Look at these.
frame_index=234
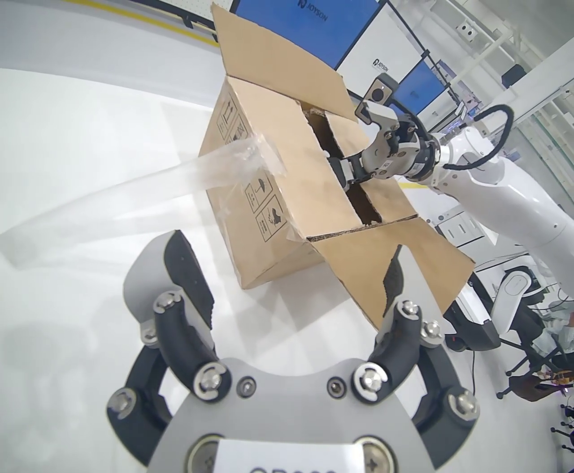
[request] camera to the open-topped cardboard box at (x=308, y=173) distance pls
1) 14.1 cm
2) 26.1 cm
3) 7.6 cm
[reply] 2
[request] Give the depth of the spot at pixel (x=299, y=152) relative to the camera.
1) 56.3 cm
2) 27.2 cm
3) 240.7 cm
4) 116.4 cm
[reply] 2
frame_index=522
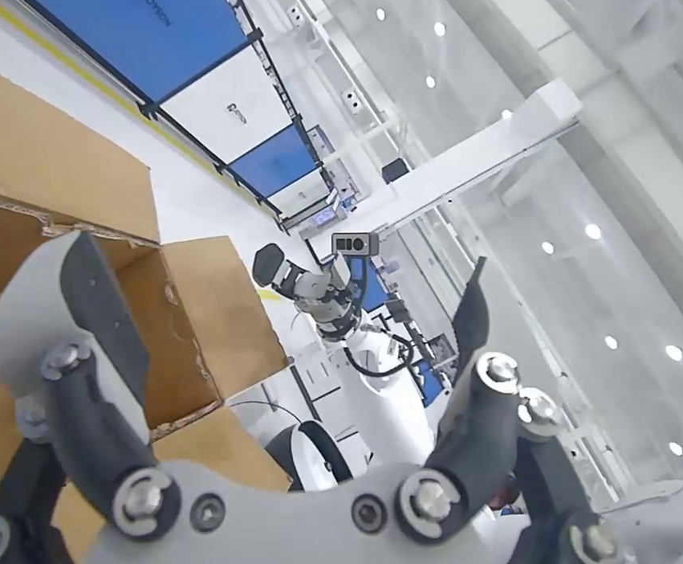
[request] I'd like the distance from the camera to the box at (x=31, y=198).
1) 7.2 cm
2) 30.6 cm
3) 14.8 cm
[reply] 2
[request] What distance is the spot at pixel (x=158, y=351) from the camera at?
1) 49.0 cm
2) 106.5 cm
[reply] 1
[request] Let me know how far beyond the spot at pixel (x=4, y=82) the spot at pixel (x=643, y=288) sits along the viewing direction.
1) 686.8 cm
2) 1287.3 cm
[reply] 1
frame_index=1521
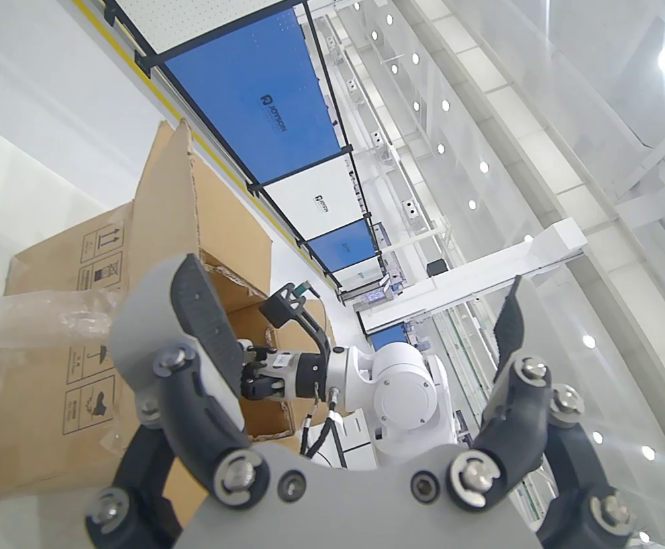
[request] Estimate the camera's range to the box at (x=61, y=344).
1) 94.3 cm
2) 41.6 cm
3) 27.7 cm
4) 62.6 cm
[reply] 3
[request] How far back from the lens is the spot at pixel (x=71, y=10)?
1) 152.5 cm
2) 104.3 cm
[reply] 1
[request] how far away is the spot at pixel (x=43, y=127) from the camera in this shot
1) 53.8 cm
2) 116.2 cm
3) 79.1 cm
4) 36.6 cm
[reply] 2
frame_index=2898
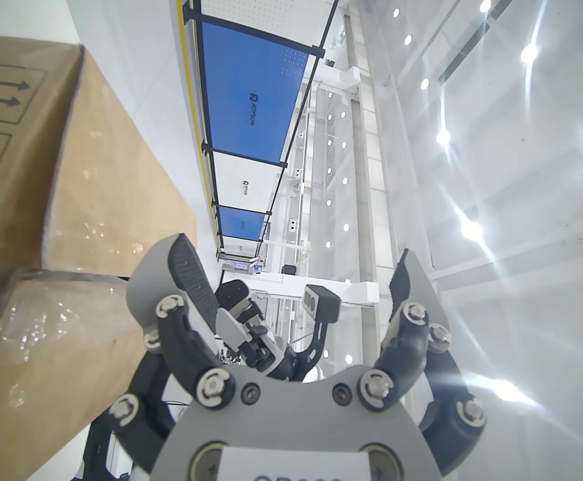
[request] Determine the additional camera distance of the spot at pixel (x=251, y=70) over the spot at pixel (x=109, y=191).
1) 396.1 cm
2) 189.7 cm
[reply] 2
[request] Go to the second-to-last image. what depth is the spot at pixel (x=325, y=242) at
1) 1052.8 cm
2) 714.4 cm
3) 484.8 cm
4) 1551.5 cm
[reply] 3
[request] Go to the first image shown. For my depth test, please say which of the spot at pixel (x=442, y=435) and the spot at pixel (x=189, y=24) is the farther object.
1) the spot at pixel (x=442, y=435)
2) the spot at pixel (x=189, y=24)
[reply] 2
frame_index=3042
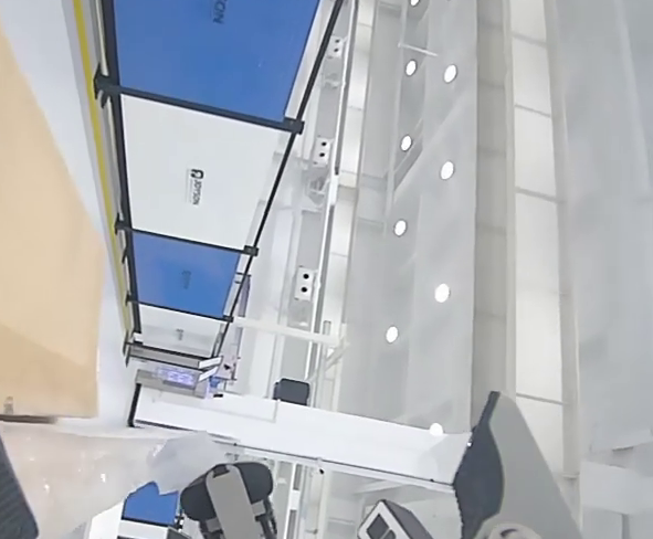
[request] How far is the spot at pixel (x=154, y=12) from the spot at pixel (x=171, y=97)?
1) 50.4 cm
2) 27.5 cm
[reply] 1
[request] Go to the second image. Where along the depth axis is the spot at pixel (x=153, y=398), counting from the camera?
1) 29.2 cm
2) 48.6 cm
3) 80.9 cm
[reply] 2
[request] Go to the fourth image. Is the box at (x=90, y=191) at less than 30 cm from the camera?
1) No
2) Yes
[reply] 2
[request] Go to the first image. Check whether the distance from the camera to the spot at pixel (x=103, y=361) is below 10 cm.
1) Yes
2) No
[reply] 2
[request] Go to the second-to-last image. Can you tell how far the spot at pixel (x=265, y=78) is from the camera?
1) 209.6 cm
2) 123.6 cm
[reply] 1
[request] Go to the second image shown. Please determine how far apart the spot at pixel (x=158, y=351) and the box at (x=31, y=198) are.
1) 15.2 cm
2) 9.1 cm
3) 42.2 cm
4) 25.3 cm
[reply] 4
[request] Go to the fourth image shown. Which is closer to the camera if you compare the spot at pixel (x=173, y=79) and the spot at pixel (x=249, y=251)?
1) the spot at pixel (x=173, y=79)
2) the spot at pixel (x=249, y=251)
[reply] 1
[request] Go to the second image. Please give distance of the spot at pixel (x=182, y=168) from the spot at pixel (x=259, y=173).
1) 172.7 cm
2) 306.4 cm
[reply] 1
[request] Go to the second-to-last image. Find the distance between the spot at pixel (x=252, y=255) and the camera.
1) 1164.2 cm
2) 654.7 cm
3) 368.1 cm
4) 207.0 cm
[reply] 2
